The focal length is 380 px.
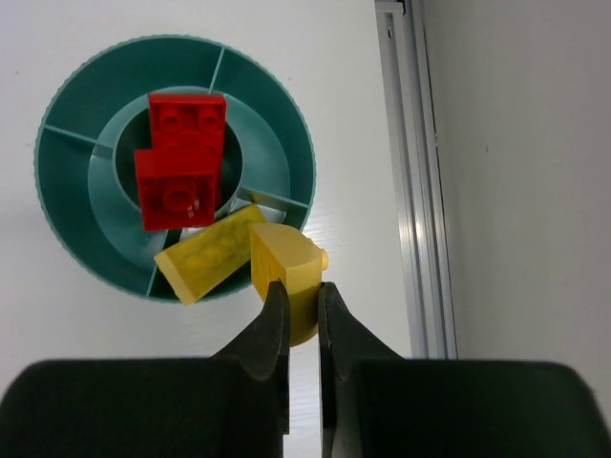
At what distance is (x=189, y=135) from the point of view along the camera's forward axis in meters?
0.17

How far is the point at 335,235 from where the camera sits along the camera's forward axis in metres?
0.33

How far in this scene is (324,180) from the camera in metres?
0.32

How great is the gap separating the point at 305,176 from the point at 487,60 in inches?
7.78

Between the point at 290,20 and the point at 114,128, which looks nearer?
the point at 114,128

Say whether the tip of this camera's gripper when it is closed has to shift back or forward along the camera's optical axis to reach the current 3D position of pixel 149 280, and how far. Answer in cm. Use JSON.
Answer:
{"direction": "forward", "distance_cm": 8.9}

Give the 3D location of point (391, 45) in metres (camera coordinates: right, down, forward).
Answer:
(0.076, -0.181, 0.359)

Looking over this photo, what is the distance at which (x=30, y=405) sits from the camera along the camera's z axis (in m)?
0.03

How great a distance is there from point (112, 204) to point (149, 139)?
0.318 ft

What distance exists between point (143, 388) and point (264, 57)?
0.32 metres

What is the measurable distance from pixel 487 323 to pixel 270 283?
0.28m

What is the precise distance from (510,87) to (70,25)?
335 mm

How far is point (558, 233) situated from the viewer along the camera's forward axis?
262 mm

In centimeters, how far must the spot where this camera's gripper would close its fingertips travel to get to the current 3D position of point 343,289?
18.2

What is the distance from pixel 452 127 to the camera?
358mm

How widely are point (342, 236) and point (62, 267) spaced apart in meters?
0.22

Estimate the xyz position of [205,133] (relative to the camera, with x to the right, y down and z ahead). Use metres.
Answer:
(-0.048, -0.045, 0.167)

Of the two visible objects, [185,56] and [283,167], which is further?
[283,167]

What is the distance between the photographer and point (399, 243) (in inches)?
13.37

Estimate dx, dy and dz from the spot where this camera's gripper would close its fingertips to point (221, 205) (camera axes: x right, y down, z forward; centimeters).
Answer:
(-4.3, -3.6, 3.8)

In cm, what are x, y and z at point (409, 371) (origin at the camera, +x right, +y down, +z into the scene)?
(0.9, 1.2, 3.4)

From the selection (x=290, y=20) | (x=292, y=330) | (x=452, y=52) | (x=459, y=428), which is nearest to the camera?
(x=459, y=428)

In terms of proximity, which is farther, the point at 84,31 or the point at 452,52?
the point at 452,52

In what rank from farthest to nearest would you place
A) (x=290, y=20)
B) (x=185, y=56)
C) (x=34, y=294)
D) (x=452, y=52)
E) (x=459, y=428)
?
(x=452, y=52) → (x=290, y=20) → (x=34, y=294) → (x=185, y=56) → (x=459, y=428)

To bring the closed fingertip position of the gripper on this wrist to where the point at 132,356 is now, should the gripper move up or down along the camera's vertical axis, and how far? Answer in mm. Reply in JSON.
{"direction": "down", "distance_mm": 73}

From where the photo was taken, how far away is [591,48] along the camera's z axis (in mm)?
227

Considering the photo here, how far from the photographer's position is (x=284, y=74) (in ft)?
1.03
